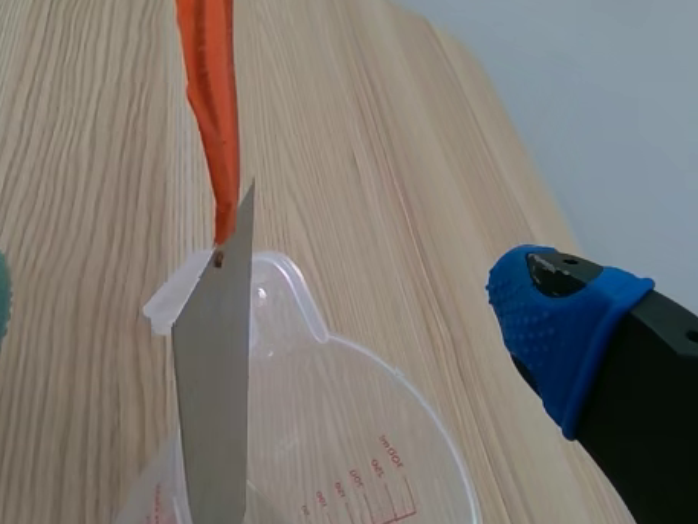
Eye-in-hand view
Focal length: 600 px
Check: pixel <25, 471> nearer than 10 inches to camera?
yes

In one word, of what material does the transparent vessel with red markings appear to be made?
Plastic

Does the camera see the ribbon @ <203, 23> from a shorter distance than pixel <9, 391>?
yes

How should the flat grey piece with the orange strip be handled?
Carefully, avoiding its pointed tip and edges.

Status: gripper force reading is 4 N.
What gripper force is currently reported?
The reported force is 4 N.

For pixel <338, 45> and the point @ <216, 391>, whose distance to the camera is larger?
pixel <338, 45>

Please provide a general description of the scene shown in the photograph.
A transparent vessel with red measuring marks rests on a light brown surface with a visible grain. In front of it is a flat grey piece with an orange strip extending upwards from it. A black gripper finger with a blue textured cover is visible on the right.

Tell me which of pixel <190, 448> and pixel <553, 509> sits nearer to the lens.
pixel <190, 448>

